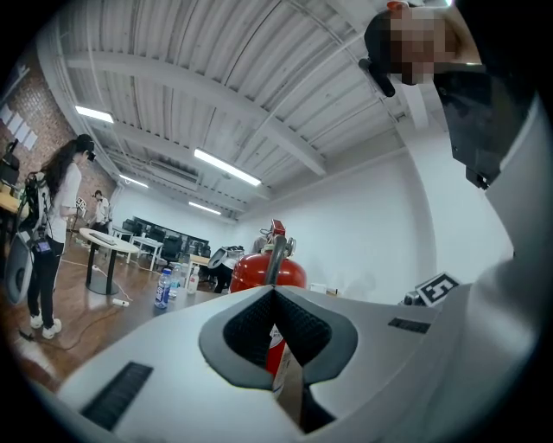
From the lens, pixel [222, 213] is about four hundred eighty-seven centimetres away.
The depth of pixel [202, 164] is two hundred seventy centimetres.
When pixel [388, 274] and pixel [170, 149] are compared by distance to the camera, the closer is pixel [388, 274].
